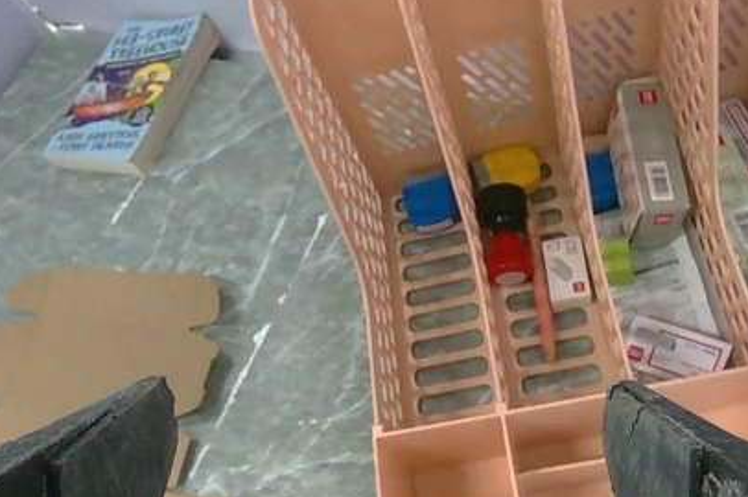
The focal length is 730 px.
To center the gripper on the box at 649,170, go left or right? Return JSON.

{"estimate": "right"}

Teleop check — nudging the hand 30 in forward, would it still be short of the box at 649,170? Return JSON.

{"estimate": false}

